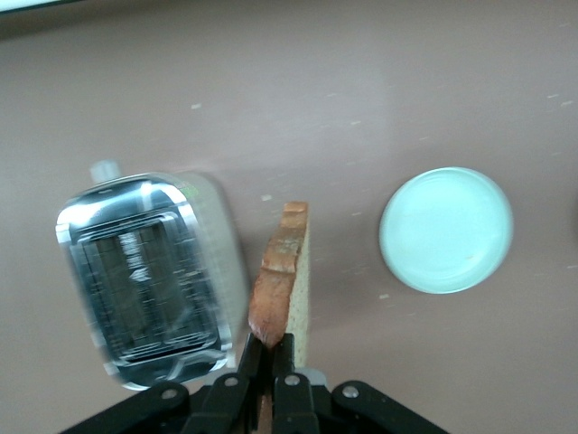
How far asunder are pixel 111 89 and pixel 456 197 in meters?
0.562

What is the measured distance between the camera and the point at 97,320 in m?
0.398

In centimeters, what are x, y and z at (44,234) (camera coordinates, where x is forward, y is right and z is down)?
(57.3, -40.9, 2.3)

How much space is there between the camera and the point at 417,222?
0.553 m

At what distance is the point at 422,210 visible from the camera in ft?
1.803

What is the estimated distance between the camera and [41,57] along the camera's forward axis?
534 millimetres

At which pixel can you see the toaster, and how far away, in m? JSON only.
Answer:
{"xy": [144, 280], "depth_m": 0.396}

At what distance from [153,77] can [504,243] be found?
23.82 inches

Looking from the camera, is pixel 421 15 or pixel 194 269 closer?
pixel 194 269

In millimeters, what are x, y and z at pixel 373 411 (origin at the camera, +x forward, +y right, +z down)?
(99, 23, 54)

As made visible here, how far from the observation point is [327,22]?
0.519 meters

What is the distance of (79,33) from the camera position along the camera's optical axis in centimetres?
52.8

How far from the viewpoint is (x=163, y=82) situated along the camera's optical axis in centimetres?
53.5

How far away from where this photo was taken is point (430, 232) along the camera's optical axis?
555mm

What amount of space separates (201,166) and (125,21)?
24.4 centimetres

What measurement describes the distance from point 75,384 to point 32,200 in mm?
329

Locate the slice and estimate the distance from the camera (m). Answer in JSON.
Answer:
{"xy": [286, 280], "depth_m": 0.163}

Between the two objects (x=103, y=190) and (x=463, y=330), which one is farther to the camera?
(x=463, y=330)
